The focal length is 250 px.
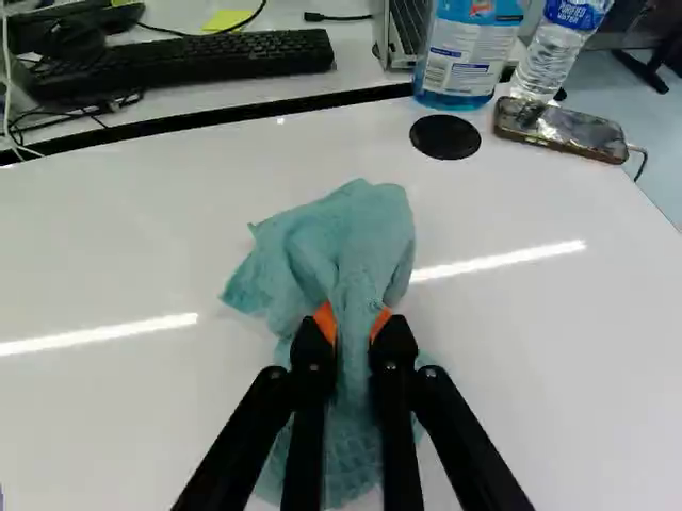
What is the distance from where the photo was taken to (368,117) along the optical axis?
1.142ft

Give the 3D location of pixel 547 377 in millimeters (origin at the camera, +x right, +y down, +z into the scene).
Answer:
(155, 89, 198)

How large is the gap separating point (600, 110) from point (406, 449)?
7.835ft

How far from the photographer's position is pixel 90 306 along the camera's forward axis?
227 millimetres

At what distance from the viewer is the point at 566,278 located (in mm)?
237

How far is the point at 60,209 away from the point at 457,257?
17.36 inches

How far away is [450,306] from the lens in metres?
0.23

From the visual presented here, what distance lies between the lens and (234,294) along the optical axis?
20.2cm

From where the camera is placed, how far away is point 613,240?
25.7 cm

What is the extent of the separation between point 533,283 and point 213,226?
0.32 m

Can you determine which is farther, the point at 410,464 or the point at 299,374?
the point at 299,374

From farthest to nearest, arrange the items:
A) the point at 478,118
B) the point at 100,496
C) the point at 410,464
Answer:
the point at 478,118, the point at 100,496, the point at 410,464

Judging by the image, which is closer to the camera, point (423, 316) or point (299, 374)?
point (299, 374)

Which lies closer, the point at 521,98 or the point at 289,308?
the point at 289,308

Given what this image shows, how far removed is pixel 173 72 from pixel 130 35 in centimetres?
24.5

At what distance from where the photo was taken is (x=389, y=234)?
0.489 feet

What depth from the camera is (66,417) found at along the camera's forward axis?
0.18m

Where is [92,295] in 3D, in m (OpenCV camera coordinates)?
(-0.241, 0.029, 0.231)

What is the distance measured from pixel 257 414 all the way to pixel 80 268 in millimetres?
273

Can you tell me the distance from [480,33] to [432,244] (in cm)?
24.1

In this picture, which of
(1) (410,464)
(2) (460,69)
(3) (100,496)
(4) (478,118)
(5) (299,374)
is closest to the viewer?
(1) (410,464)

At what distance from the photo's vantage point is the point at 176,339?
213mm

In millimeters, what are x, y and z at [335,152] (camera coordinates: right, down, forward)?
(-19, -140, 316)
